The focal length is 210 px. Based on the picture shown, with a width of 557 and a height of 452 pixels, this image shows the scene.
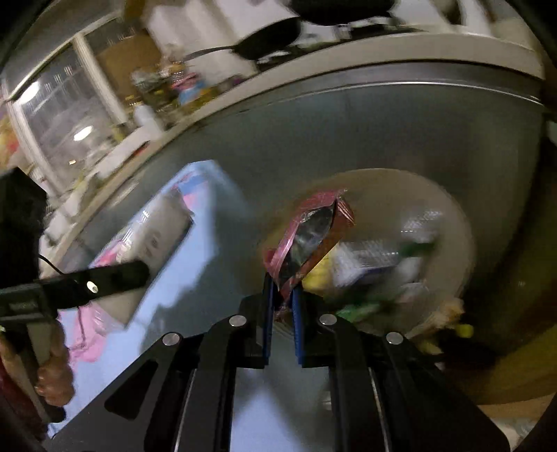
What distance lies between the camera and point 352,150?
0.43m

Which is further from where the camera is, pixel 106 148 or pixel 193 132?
pixel 106 148

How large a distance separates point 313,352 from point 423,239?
0.641 feet

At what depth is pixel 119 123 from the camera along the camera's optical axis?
102.7 centimetres

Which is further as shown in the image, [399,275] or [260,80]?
[260,80]

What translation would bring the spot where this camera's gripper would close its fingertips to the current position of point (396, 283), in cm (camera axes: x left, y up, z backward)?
(-12.1, -2.2, -6.7)

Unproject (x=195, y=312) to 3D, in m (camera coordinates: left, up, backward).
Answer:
(0.077, -0.078, -0.176)

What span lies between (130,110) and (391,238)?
1.62 meters

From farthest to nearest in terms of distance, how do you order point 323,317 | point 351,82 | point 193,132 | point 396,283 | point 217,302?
point 193,132, point 351,82, point 396,283, point 217,302, point 323,317

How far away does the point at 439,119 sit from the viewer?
23.9 centimetres

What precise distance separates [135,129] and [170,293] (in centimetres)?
140.6

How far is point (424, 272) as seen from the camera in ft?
0.64

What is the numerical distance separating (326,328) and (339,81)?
1.349 ft

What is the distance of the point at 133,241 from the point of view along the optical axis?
0.353ft

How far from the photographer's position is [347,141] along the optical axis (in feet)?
1.39

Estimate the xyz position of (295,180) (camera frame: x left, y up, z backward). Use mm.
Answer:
(-40, 120, -553)

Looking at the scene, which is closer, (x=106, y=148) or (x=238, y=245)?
(x=238, y=245)

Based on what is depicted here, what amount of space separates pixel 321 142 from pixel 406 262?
36.4 cm

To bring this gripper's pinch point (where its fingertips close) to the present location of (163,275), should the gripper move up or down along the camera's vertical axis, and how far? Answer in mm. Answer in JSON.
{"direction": "down", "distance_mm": 25}

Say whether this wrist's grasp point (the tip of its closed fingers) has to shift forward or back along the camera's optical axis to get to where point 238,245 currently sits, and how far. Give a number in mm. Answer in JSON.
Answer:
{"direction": "forward", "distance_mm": 126}

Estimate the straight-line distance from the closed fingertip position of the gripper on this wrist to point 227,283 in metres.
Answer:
0.08

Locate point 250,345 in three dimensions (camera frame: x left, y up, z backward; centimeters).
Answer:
(1.0, -4.2, -6.7)

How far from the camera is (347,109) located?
36.1 centimetres

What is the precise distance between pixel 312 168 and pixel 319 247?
1.595 feet

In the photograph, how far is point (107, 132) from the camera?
987mm

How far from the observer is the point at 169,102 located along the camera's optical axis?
3.446 ft

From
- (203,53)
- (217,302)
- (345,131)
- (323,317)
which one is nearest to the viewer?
(323,317)
